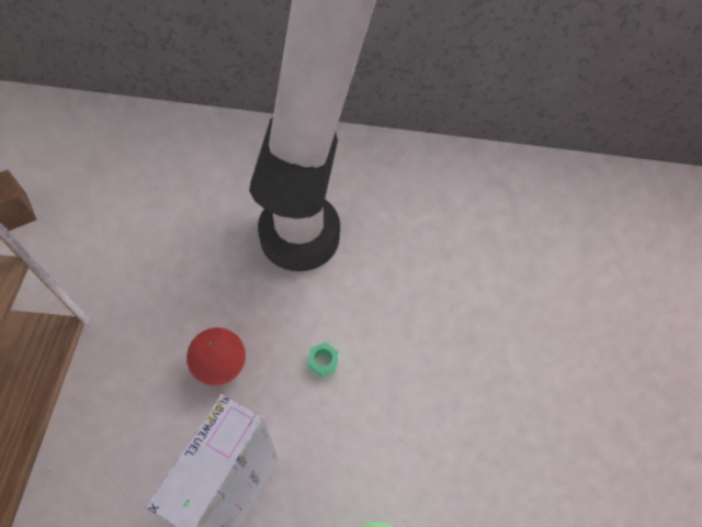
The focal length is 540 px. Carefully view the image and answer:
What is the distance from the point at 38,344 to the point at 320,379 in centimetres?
31.6

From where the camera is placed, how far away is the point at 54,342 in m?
0.605

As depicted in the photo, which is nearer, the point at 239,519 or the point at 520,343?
the point at 239,519

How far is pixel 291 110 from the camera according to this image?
18.48 inches

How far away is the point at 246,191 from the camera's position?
0.734m

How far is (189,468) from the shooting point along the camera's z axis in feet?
1.285

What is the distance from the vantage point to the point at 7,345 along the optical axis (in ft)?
1.972

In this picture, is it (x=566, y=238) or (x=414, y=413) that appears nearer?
(x=414, y=413)

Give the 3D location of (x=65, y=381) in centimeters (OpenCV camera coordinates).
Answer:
(-31.4, 13.0, 59.6)

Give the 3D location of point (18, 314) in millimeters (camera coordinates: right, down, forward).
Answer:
(-381, 58, 620)

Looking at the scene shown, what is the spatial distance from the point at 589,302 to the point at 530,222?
13.0 centimetres

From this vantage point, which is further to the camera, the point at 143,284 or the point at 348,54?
the point at 143,284

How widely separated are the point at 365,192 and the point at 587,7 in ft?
1.106

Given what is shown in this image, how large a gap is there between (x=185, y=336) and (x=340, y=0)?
1.353ft

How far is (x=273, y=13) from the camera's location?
25.95 inches

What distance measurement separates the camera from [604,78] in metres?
0.682

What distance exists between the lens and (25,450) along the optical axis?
0.548 meters
